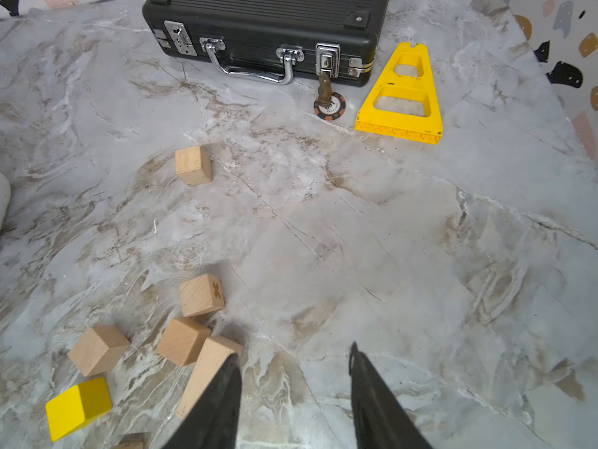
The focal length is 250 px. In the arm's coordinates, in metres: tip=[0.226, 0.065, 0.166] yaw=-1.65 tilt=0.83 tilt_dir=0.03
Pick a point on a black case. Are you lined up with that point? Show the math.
Black case: pixel (255, 27)
Spot straight below the gripper: (316, 341)
Error right in the picture ≈ -0.062 m
Error up in the picture ≈ 0.313 m
Picture right, in the arm's axes = (cos(yaw), sin(yaw)) = (cos(-1.65), sin(-1.65)) = (-0.079, -0.997)
Picture up, in the arm's axes = (-sin(yaw), cos(yaw)) = (0.997, -0.079)
Move = error right × picture right + error up × picture up = -0.062 × (-0.079, -0.997) + 0.313 × (0.997, -0.079) = (0.317, 0.037) m
Goal = tip + move = (0.226, 0.065) + (0.317, 0.037) = (0.543, 0.102) m
Distance to move = √(0.317² + 0.037²) = 0.319 m
Lined up (within 0.02 m)? 0.319 ≥ 0.02, so no
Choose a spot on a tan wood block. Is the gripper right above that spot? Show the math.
Tan wood block: pixel (186, 334)
Spot straight below the gripper: (316, 341)
Error right in the picture ≈ -0.114 m
Error up in the picture ≈ 0.005 m
Picture right, in the arm's axes = (cos(yaw), sin(yaw)) = (cos(-1.65), sin(-1.65)) = (-0.079, -0.997)
Picture up, in the arm's axes = (-sin(yaw), cos(yaw)) = (0.997, -0.079)
Move = error right × picture right + error up × picture up = -0.114 × (-0.079, -0.997) + 0.005 × (0.997, -0.079) = (0.014, 0.113) m
Goal = tip + move = (0.226, 0.065) + (0.014, 0.113) = (0.240, 0.178) m
Distance to move = √(0.014² + 0.113²) = 0.114 m
Lined up (within 0.02 m)? 0.114 ≥ 0.02, so no
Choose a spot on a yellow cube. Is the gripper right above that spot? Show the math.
Yellow cube: pixel (81, 404)
Spot straight below the gripper: (316, 341)
Error right in the picture ≈ -0.198 m
Error up in the picture ≈ -0.048 m
Picture right, in the arm's axes = (cos(yaw), sin(yaw)) = (cos(-1.65), sin(-1.65)) = (-0.079, -0.997)
Picture up, in the arm's axes = (-sin(yaw), cos(yaw)) = (0.997, -0.079)
Move = error right × picture right + error up × picture up = -0.198 × (-0.079, -0.997) + (-0.048) × (0.997, -0.079) = (-0.032, 0.201) m
Goal = tip + move = (0.226, 0.065) + (-0.032, 0.201) = (0.194, 0.266) m
Distance to move = √((-0.032)² + 0.201²) = 0.204 m
Lined up (within 0.02 m)? 0.204 ≥ 0.02, so no
